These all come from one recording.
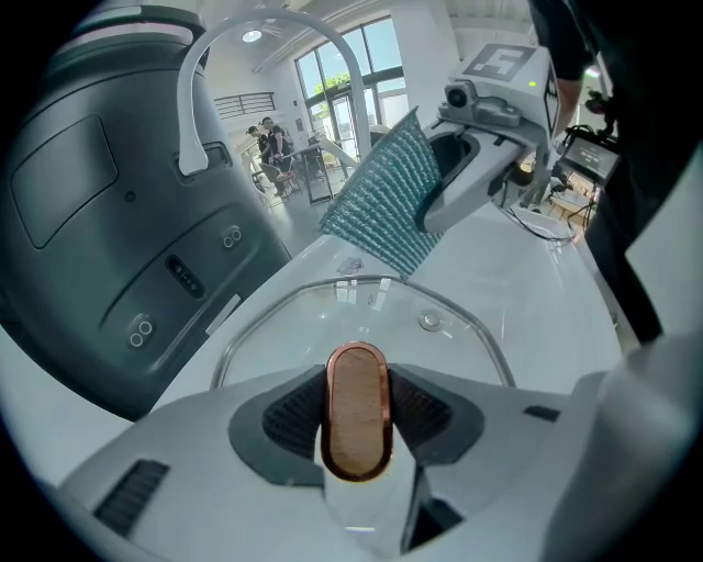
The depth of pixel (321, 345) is 0.18 m.
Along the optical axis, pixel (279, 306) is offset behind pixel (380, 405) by 0.11 m.
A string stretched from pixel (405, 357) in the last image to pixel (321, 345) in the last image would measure 0.09 m.
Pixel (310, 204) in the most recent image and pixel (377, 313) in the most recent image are 2.50 m apart.
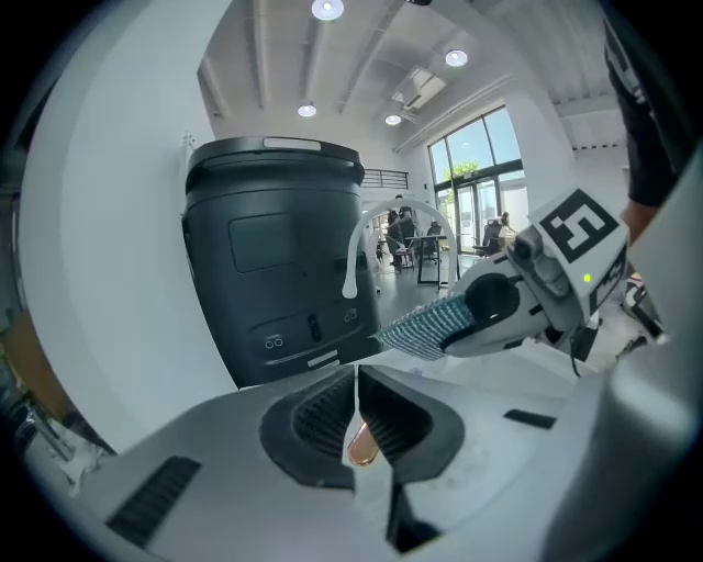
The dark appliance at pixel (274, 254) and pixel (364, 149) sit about 6.36 m from each other.
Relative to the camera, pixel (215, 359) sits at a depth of 0.27 m.
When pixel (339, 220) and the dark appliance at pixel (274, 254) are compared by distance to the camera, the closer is the dark appliance at pixel (274, 254).
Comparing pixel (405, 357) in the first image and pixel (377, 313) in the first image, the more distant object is pixel (377, 313) in the first image.
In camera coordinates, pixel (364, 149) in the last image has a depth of 4.83 m.
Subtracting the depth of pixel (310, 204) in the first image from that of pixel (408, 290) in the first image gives -2.07 m.
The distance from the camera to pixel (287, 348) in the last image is 0.42 m.
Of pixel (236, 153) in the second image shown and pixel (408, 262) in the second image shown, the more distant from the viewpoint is pixel (408, 262) in the second image shown.
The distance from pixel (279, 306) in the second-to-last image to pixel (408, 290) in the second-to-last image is 0.17 m.
